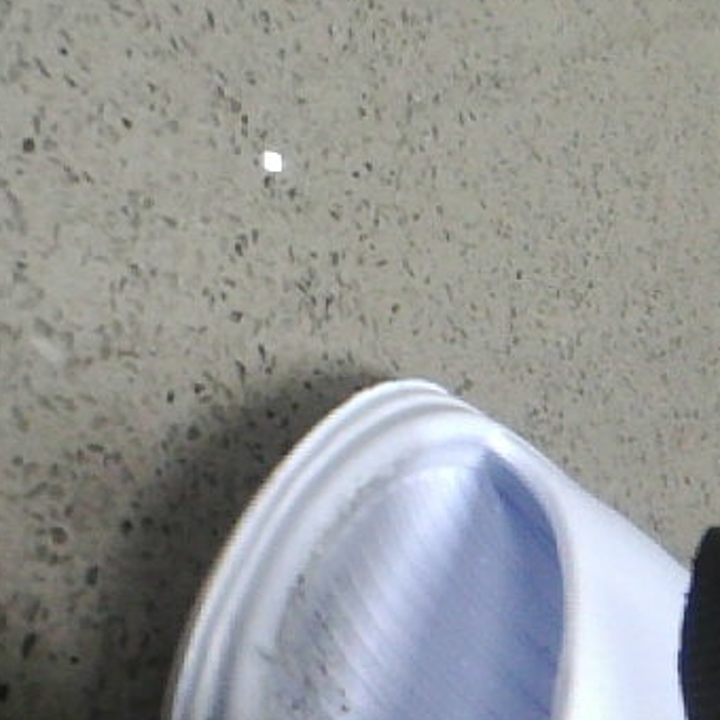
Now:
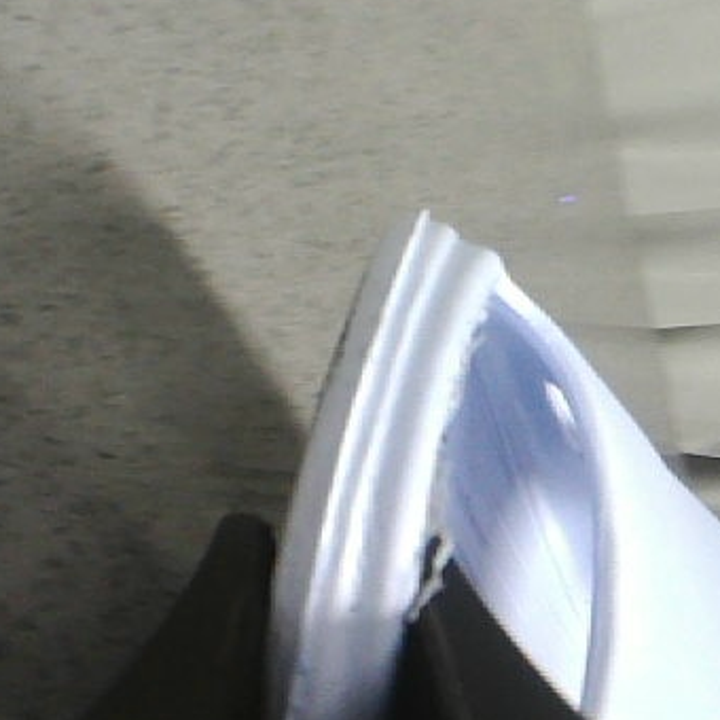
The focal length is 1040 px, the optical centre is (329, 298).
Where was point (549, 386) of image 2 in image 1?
moved
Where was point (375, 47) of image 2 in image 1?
[718, 190]
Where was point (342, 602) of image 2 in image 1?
moved
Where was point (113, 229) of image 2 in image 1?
hidden
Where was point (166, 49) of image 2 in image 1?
[516, 252]
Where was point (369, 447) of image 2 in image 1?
moved
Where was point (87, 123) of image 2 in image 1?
[452, 345]
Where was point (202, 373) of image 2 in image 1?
hidden
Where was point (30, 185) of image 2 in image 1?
hidden
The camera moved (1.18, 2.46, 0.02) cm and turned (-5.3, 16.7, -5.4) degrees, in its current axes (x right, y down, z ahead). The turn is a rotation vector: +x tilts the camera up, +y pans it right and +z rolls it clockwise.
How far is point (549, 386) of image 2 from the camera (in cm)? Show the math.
Match in image 1: it moved, so can't triangulate
Estimated depth ≈ 15.0 cm
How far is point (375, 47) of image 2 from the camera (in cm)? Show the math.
Match in image 1: (718, 190)
Lens distortion: small
With the camera's turn undone = (718, 190) rotated by (5.3, -16.7, 5.4) degrees = (413, 123)
Shift in y = 123 - 47 = 76 px
Pixels from centre = 123 - 298 = -175 px
Depth = (focal length × move down - pixels from centre × move ahead) / shift = (1040 × 2.46 - (-175) × 0.02) / 76 = (2558.4 - (-3.5)) / 76 = 2561.9 / 76 = 33.7 cm
